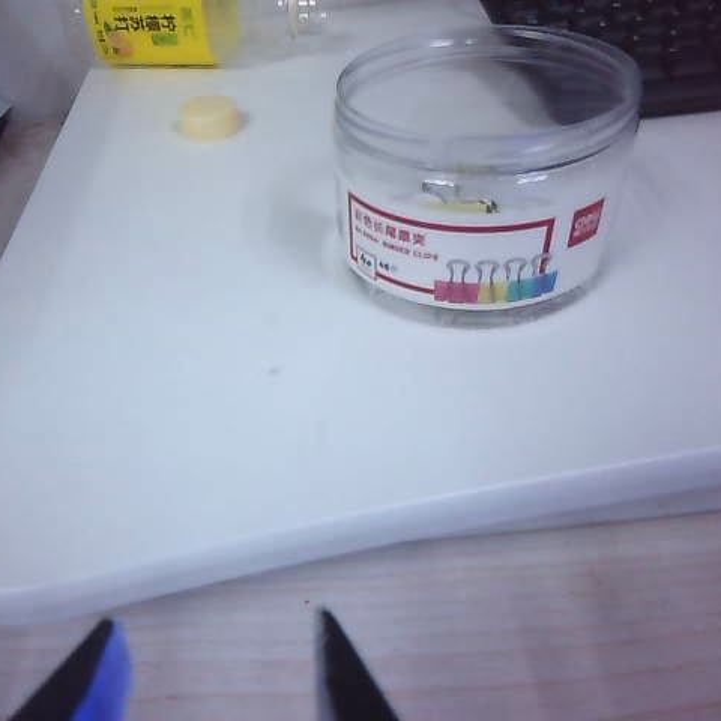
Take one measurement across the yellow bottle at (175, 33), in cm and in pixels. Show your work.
True size ≈ 14.6 cm
Opposite edges: (90, 33), (313, 33)
Size in the image = 313 - 90 = 223 px
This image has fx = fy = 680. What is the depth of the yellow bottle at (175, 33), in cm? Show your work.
Distance from the camera = focal length · true size / size in the image = 680 · 14.6 / 223 = 44.5 cm
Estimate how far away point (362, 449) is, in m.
0.198
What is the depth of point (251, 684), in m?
0.210
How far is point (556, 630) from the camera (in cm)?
21.2
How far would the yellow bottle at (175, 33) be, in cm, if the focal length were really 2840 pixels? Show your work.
Distance from the camera = focal length · true size / size in the image = 2840 · 14.6 / 223 = 185.9 cm
